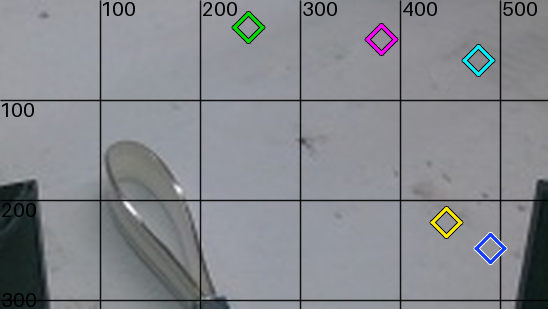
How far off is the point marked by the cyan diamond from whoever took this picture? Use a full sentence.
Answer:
Measured from the camera, the point marked by the cyan diamond is 346 mm away.
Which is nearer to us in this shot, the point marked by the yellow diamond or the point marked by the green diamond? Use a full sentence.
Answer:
From the camera's viewpoint, the closer of the point marked by the yellow diamond and the point marked by the green diamond is the point marked by the yellow diamond.
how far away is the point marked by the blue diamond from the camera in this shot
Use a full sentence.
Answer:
The point marked by the blue diamond appears at a camera distance of 234 mm.
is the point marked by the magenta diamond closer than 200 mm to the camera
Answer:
No
